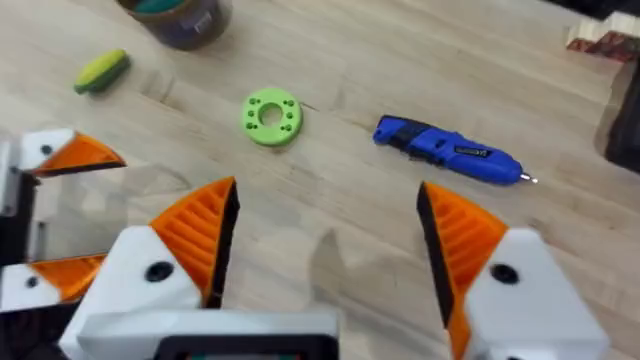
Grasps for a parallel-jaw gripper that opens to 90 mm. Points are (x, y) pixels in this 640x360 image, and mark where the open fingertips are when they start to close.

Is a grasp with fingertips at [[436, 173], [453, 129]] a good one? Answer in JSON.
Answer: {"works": true}

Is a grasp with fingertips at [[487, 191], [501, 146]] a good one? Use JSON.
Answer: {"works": false, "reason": "off_balance"}

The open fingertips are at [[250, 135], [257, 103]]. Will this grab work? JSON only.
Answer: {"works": false, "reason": "too_narrow"}

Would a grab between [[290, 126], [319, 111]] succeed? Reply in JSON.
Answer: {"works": false, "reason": "finger_hits_object"}

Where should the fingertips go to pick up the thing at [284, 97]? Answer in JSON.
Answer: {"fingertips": [[275, 118], [305, 104]]}

